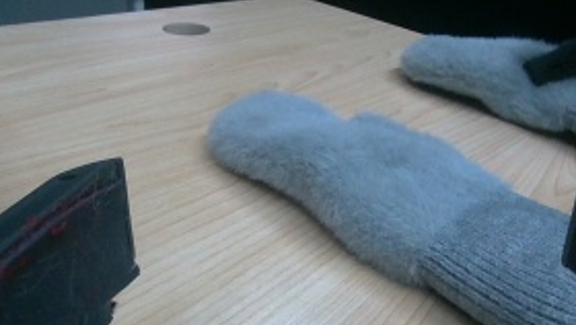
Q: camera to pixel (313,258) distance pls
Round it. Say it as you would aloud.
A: Twenty centimetres
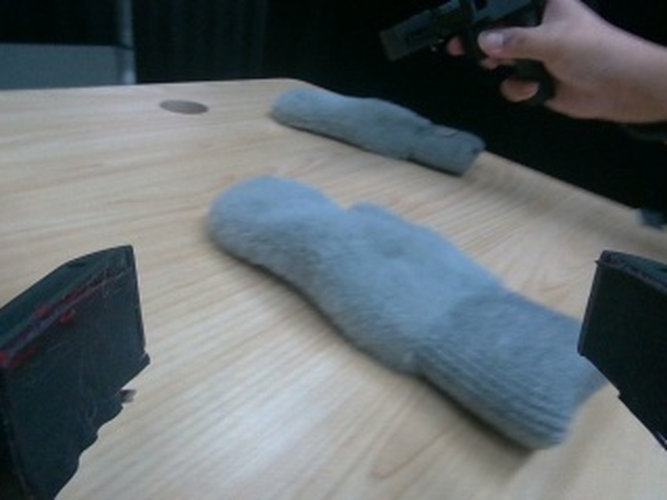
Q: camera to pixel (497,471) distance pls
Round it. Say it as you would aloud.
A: Seventeen centimetres
